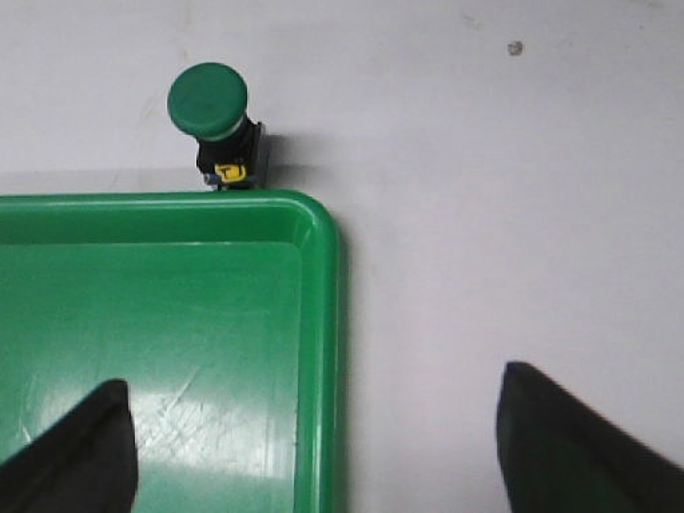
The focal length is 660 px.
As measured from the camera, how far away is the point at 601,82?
0.378m

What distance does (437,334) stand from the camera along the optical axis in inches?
13.36

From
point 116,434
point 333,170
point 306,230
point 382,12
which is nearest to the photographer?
point 116,434

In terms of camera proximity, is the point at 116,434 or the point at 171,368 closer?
the point at 116,434

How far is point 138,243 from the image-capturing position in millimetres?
365

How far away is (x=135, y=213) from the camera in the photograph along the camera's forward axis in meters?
0.345

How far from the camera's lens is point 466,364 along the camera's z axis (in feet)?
1.095

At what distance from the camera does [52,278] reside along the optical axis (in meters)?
0.362

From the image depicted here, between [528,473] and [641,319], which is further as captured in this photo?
[641,319]

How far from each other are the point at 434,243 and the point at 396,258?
0.022 m

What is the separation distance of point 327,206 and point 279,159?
0.135 ft

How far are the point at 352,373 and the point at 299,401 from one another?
1.24 inches

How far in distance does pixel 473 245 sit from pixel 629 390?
0.101 m

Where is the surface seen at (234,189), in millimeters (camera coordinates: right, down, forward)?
(-59, -37, 356)

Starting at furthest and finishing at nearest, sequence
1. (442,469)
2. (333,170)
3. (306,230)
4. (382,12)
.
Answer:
1. (382,12)
2. (333,170)
3. (306,230)
4. (442,469)

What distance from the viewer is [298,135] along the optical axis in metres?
0.382

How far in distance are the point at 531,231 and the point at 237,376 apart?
0.562 ft

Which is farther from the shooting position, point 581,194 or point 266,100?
point 266,100

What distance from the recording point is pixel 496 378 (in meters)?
0.331

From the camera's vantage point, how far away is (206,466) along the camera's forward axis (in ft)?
1.064

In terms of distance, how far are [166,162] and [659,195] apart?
271 mm

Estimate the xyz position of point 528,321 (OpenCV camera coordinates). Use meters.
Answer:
(0.094, 0.032, 0.339)

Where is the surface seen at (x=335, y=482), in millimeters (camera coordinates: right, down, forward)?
(-3, 108, 320)
